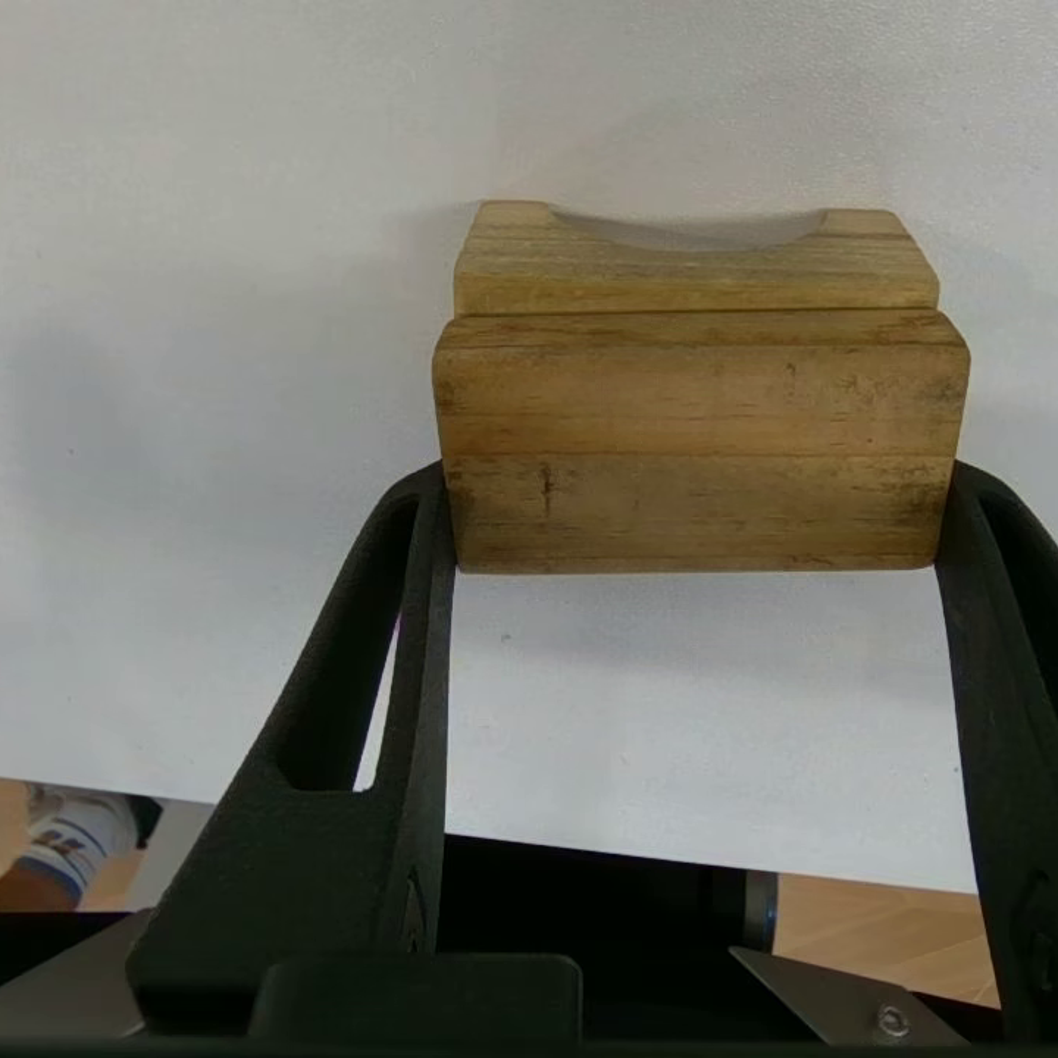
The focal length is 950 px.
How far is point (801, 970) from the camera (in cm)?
26.9
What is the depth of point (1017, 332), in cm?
14.1
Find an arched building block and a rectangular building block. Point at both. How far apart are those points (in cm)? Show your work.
Arched building block: at (697, 265), depth ≈ 12.7 cm
Rectangular building block: at (698, 443), depth ≈ 12.4 cm
Offset across the image ≈ 2.4 cm
Depth offset = 12.7 - 12.4 = 0.3 cm
Total distance = √(offset across the image² + depth offset²) = √(2.4² + 0.3²) = 2.4 cm
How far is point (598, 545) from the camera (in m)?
0.133
